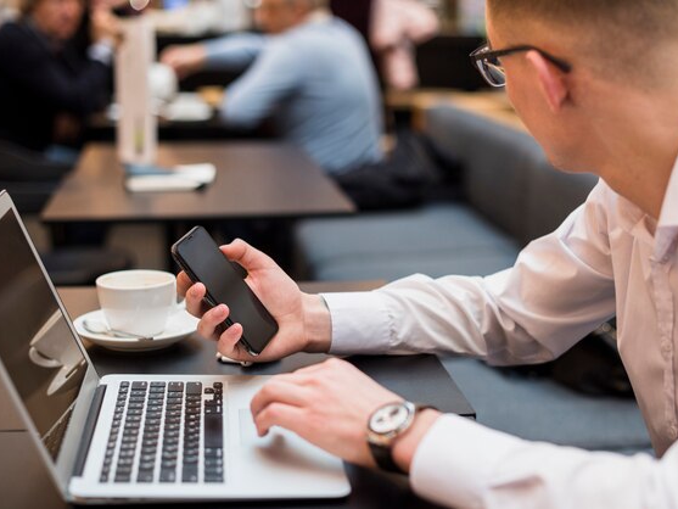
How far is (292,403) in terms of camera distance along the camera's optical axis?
3.33 ft

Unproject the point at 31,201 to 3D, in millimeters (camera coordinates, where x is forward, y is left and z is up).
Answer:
(3242, 991, 170)

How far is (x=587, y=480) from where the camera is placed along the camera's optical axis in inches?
34.5

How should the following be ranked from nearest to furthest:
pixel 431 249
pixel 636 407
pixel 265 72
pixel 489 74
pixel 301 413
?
pixel 301 413 → pixel 489 74 → pixel 636 407 → pixel 431 249 → pixel 265 72

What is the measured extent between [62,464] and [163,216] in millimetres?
1503

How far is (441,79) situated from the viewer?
22.9 feet

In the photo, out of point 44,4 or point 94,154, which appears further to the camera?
point 44,4

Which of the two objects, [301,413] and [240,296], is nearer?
[301,413]

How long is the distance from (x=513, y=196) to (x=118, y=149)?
1270 millimetres

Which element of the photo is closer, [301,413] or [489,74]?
[301,413]

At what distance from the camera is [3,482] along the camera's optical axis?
991 mm

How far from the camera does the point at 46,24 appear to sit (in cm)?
425

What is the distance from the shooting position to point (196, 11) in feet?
20.6

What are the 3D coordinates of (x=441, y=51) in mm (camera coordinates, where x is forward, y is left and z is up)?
(6924, -701, 1389)

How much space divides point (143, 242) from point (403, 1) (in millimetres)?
2287

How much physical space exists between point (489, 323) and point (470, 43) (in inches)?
225

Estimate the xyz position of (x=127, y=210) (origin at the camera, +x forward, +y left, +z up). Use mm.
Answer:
(2455, 516, 108)

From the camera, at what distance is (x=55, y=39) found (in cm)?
438

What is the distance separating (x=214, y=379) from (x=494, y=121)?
2727 millimetres

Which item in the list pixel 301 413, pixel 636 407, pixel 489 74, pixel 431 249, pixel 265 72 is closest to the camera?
pixel 301 413

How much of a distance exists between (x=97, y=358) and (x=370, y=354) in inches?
14.0

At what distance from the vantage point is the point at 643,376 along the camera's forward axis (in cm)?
128

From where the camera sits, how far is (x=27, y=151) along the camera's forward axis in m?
4.17
